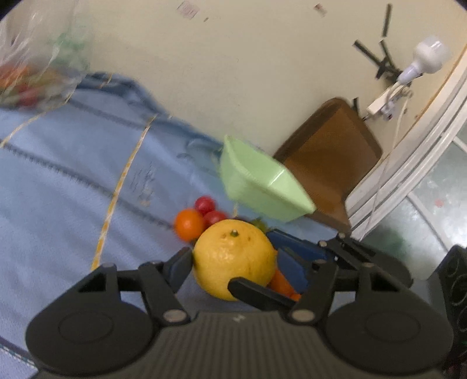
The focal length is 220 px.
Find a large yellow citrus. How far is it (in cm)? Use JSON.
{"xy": [232, 247], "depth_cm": 14.0}
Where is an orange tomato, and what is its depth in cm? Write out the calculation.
Pixel: (188, 224)
Edges: (175, 231), (202, 217)
Size in the image = sqrt((202 - 175)^2 + (231 - 217)^2) = 30 px
Physical size: about 2.9 cm
Distance from the camera = focal length * physical size / size in the image = 220 * 2.9 / 30 = 21.3 cm
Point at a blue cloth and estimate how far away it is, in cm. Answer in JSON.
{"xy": [62, 165], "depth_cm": 15.7}
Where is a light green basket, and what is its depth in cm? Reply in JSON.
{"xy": [255, 180], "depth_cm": 29.0}
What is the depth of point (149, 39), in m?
0.27
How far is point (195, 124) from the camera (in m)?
0.42
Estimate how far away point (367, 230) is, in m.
0.65
